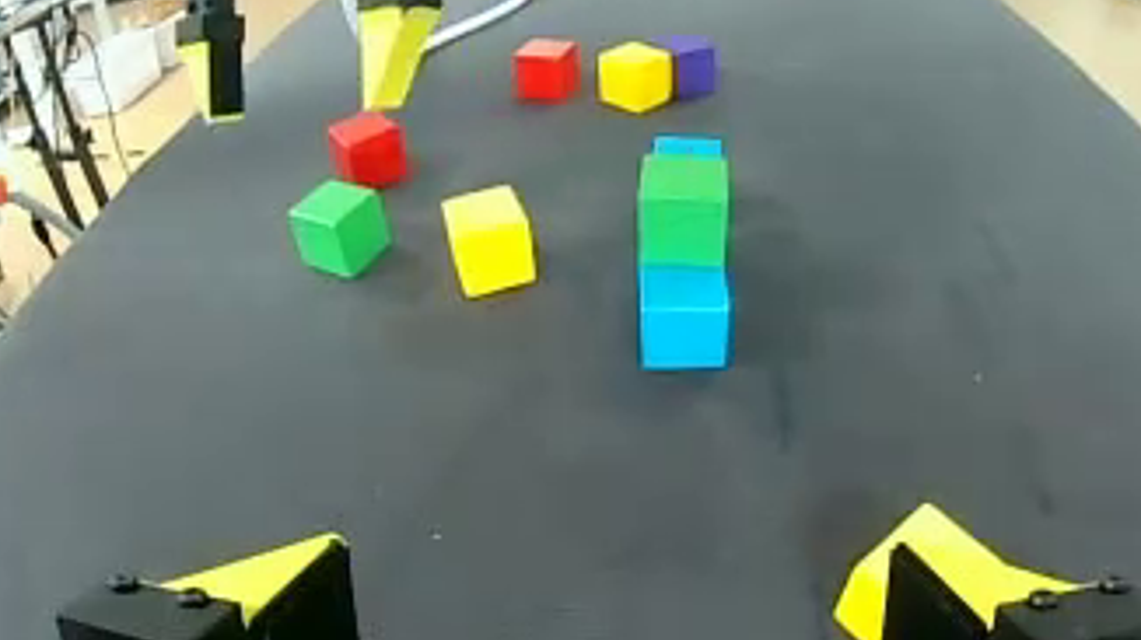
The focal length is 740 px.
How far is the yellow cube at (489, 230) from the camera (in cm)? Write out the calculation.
True size ≈ 4.3 cm
Opposite edges: (480, 190), (503, 292)
Apparent size = √((503 - 480)² + (292 - 190)²) = 105 px
Depth = focal length × true size / apparent size = 740 × 4.3 / 105 = 30.3 cm
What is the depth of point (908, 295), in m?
0.295
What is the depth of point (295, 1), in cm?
330.9
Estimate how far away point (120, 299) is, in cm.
29.8
